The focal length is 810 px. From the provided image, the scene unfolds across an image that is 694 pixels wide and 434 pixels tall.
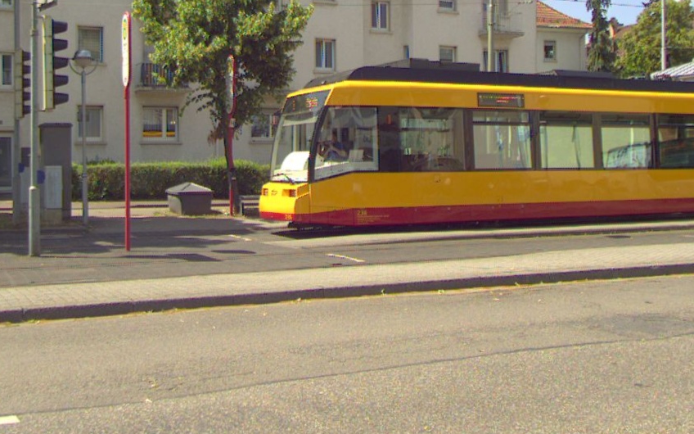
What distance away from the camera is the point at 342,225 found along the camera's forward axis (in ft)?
56.1

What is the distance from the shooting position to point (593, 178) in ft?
61.8

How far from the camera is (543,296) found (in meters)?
8.29

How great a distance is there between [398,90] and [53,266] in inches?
321

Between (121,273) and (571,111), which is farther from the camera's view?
(571,111)

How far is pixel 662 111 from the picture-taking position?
23.5m

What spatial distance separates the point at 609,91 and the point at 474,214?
443 centimetres

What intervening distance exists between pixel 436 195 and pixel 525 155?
2.53 m

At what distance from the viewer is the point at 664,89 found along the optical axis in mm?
20043

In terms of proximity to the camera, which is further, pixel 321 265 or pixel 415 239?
pixel 415 239

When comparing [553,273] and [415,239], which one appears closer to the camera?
[553,273]

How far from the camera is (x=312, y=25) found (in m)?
34.0

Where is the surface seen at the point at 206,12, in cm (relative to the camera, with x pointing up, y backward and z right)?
(482, -1926, -345)

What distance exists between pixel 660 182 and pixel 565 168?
3.00 metres

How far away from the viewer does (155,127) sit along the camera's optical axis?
1404 inches

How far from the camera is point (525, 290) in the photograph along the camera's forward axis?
8800mm

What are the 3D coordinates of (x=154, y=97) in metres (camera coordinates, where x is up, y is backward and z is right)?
(4.46, -30.64, -7.53)

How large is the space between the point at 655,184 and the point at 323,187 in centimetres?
866

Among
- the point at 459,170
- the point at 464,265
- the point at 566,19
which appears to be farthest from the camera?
the point at 566,19

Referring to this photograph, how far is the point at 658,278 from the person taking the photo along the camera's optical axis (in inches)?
383

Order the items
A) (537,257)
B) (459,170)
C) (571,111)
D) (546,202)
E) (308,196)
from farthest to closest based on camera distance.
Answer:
(571,111) → (546,202) → (459,170) → (308,196) → (537,257)

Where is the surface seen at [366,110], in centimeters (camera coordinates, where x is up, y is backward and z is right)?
(201, -1587, 36)

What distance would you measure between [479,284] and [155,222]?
9771 mm
